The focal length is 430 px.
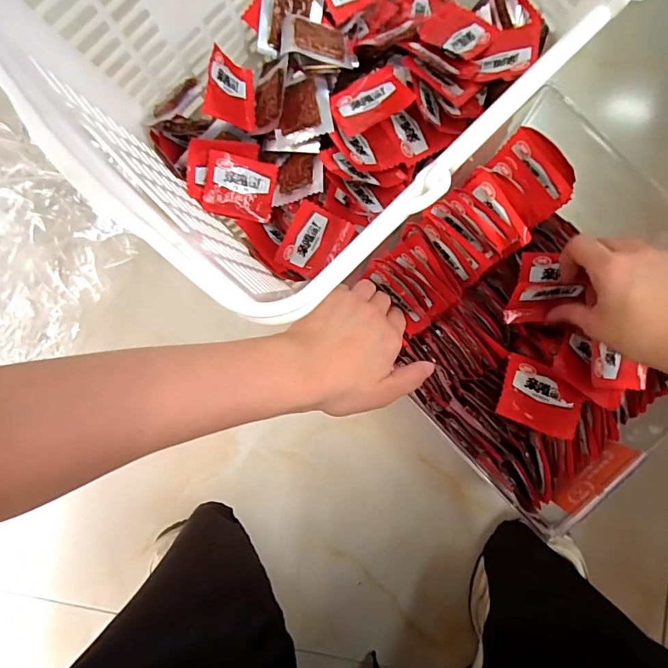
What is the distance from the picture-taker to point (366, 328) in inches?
11.76

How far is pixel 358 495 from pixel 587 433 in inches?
9.34

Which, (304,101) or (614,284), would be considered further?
(304,101)

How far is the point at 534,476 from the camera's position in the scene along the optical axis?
405 millimetres

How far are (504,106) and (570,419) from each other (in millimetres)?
273

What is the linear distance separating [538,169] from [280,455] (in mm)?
378

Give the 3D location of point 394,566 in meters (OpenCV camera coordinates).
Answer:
(0.065, 0.252, 0.462)

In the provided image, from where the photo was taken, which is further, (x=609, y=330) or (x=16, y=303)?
(x=16, y=303)

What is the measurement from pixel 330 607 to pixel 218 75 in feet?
1.795

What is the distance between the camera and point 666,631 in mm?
441

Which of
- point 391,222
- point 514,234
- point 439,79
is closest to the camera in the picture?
point 391,222

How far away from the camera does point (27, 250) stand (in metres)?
0.466

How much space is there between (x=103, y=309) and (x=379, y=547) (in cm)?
40.5

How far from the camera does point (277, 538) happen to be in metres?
0.472

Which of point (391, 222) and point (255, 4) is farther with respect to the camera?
point (255, 4)

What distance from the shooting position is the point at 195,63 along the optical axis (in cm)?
41.7

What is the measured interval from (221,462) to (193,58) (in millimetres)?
414

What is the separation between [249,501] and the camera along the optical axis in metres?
0.480

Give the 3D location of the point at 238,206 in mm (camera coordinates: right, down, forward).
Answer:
(-99, -132, 443)

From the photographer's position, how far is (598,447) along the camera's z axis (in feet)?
1.295

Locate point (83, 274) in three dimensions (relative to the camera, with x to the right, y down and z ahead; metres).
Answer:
(-0.274, -0.065, 0.466)

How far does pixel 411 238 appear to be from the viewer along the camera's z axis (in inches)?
14.51

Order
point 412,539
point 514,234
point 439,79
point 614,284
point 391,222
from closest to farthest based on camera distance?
1. point 391,222
2. point 614,284
3. point 514,234
4. point 439,79
5. point 412,539
